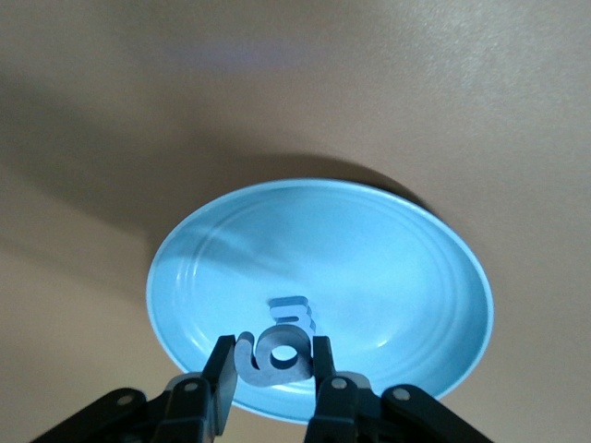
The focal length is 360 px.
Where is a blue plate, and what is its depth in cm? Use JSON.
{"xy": [394, 286], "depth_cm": 20.9}
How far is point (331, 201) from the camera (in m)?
0.18
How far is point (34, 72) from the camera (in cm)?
16.8
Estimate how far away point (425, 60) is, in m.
0.15
